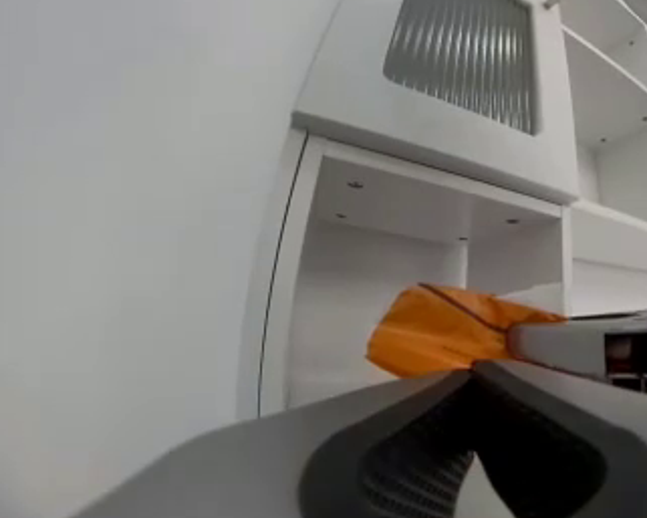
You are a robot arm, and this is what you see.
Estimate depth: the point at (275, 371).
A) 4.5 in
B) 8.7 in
B
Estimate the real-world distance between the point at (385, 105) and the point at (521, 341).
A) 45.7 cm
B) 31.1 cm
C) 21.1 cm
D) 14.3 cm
C
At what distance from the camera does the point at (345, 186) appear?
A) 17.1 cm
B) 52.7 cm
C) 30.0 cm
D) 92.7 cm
C
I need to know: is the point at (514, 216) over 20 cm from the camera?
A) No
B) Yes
B
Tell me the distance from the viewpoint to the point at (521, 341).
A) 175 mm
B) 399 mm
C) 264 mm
A
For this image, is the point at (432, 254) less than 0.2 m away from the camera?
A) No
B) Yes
A
